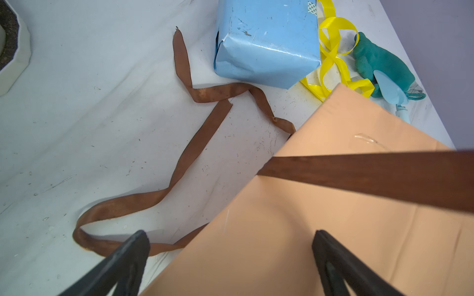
- If this photo were flipped horizontally, which side of the brown ribbon located at (122,206) would the bright yellow ribbon located at (334,24) appear on, right or left?
= left
- If the photo were cut vertically halfway between the brown ribbon located at (122,206) and the bright yellow ribbon located at (334,24), would the bright yellow ribbon located at (334,24) be on the right or left piece?
= right
- If you crop this photo from the bottom edge upward, is the bright yellow ribbon located at (334,24) the last of the two to be cut away, compared with the brown ribbon located at (122,206)?
= yes
